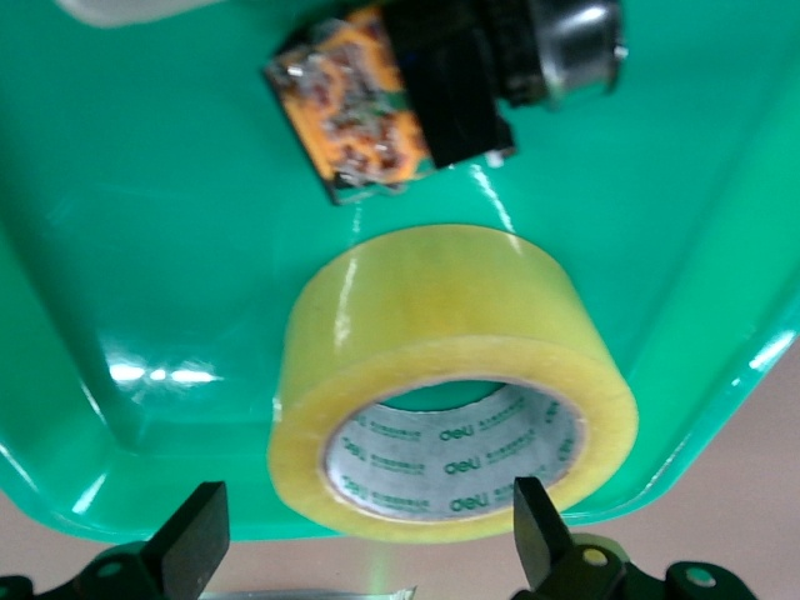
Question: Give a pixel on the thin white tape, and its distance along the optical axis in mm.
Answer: no thin white tape in view

